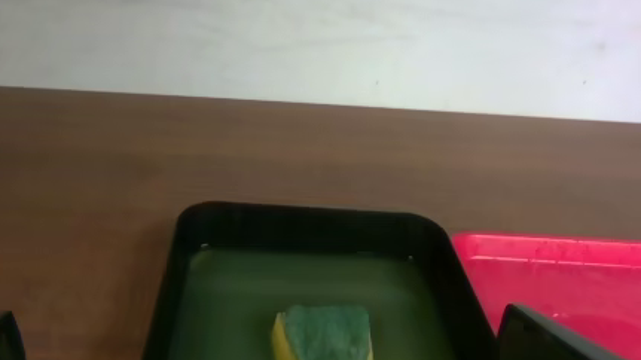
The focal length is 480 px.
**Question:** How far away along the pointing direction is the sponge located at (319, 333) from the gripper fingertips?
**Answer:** About 0.128 metres.

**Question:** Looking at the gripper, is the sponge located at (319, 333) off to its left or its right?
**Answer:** Right.

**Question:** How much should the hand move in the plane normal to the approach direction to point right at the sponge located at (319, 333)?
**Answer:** Right: 0.031 metres, down: 0.130 metres.

